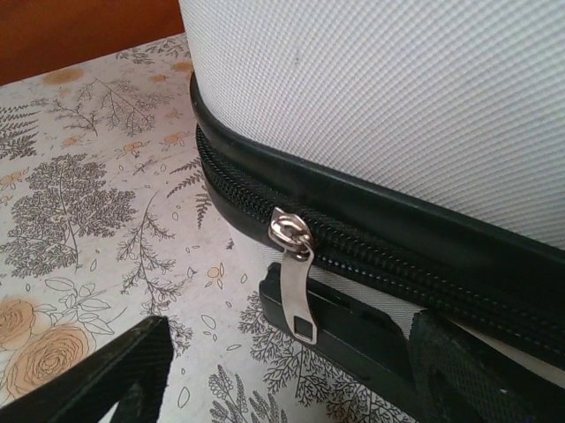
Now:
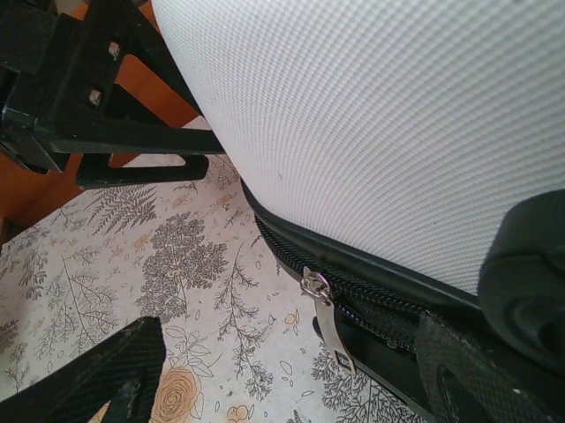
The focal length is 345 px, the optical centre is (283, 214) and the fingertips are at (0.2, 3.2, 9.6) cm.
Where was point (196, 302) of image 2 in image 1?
[91, 252]
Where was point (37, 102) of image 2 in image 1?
out of view
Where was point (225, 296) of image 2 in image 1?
[132, 246]
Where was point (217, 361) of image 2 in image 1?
[119, 317]
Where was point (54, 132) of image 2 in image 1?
out of view
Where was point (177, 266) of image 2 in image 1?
[65, 211]
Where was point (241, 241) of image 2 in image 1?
[154, 190]
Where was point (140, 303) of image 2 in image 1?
[6, 250]
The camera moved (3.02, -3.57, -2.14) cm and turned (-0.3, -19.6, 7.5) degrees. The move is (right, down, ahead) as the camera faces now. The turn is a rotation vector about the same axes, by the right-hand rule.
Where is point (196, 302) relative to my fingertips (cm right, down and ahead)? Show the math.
Same point in image 1: (91, 252)
Lens distortion: small
Without the rotation = (91, 252) rotated by (0.3, 19.6, -7.5) degrees = (231, 261)
Disparity in y = 261 - 302 = -41 px
Pixels from centre = 261 - 214 = 47 px
Depth = (focal length × move down - pixels from centre × move ahead) / disparity = (345 × (-3.57) - 47 × (-2.14)) / (-41) = (-1231.65 - (-100.58)) / (-41) = -1131.07 / (-41) = 27.6 cm
Right of the camera = (x - centre x) × depth / focal length = (196 - 283) × 27.6 / 345 = -7.0 cm
Down from the camera = (y - centre y) × depth / focal length = (302 - 214) × 27.6 / 345 = 7.0 cm
Offset = (right, down, depth) - fingertips = (-7.0, 7.0, 27.6) - (0.2, 3.2, 9.6) = (-7.2, 3.8, 18.0) cm
Between the fingers? no
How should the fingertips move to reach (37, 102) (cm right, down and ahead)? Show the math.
Same point in image 1: out of view, so can't triangulate
Estimated depth ≈ 11.7 cm
Right of the camera ≈ -8.5 cm
Down from the camera ≈ -3.9 cm
Offset = (right, down, depth) - fingertips = (-8.5, -3.9, 11.7) - (0.2, 3.2, 9.6) = (-8.7, -7.1, 2.1) cm
Between the fingers? no
